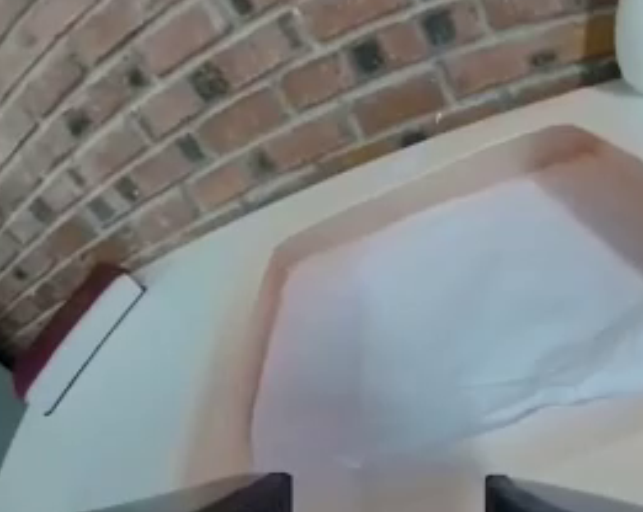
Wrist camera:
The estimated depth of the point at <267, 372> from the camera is 27 cm.
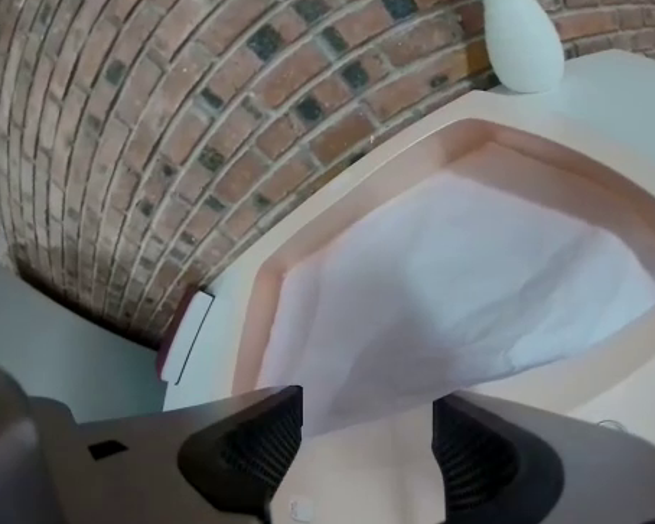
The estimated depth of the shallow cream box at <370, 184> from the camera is 21 cm.
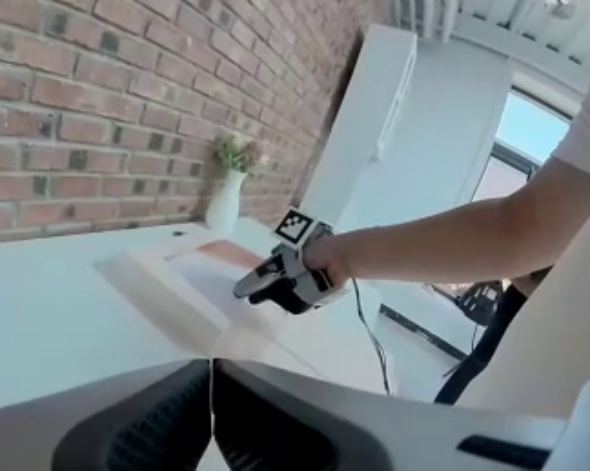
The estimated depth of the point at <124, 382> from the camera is 8 cm.
